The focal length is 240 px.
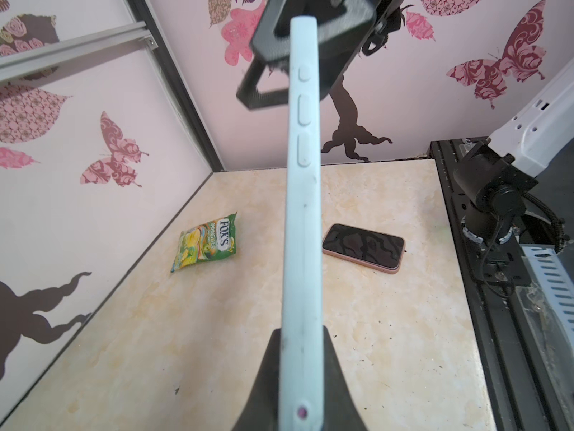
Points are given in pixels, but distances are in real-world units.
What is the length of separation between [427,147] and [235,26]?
59.9 centimetres

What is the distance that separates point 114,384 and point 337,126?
72.4 cm

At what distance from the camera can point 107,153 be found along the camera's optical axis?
617mm

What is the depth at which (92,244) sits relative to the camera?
58.6 cm

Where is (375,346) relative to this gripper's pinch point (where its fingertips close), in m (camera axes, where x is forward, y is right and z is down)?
(0.248, 0.124, 0.125)

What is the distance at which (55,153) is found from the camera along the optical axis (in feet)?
1.716

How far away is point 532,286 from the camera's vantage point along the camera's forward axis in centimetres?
33.0

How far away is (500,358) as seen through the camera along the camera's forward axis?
0.973ft

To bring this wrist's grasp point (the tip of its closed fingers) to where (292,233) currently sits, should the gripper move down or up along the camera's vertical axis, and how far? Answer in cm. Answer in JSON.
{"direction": "up", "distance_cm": 4.2}

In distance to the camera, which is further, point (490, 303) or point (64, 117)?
point (64, 117)

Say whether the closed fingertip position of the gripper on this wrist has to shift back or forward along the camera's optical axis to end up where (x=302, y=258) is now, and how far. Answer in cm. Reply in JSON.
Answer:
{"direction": "back", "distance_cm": 3.2}

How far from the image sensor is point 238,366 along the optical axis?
38.1 centimetres

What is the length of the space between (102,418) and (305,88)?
0.532 metres

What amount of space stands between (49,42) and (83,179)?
0.263m

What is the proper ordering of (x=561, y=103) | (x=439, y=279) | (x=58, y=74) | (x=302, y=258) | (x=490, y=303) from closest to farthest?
(x=302, y=258)
(x=561, y=103)
(x=490, y=303)
(x=439, y=279)
(x=58, y=74)

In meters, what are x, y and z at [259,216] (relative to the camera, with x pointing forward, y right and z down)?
(0.627, -0.069, -0.001)

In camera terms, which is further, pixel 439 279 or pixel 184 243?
pixel 184 243

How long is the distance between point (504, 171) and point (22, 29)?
0.851 meters

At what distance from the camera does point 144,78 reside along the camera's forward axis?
0.693 m

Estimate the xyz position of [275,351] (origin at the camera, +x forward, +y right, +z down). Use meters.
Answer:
(0.078, -0.003, 0.040)

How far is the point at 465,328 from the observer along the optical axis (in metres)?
0.327

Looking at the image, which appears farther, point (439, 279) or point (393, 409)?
point (439, 279)

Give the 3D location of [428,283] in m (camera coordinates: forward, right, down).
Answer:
(0.383, 0.228, 0.102)

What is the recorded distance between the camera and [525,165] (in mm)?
294

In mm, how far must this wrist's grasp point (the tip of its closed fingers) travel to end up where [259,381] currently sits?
31

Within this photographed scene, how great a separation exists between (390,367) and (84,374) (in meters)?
0.517

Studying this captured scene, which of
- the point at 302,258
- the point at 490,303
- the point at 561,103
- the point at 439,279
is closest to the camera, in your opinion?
the point at 302,258
